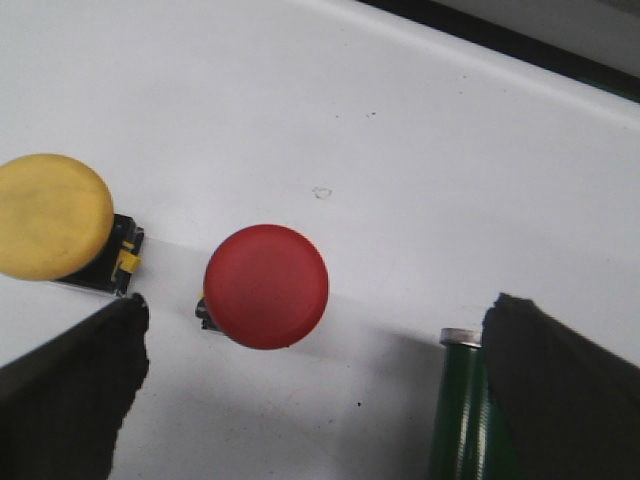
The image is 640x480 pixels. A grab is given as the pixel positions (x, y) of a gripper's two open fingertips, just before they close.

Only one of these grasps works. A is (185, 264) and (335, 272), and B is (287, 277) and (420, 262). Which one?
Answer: A

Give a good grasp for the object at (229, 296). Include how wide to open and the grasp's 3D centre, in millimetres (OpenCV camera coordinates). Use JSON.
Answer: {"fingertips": [[188, 248], [331, 342]], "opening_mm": 62, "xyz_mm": [-22, 28, 178]}

